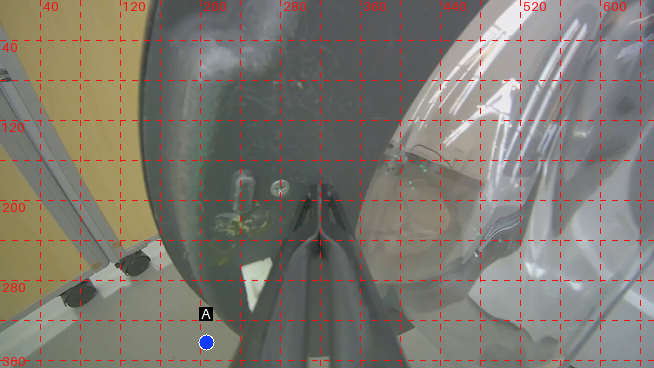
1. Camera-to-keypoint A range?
0.524 meters
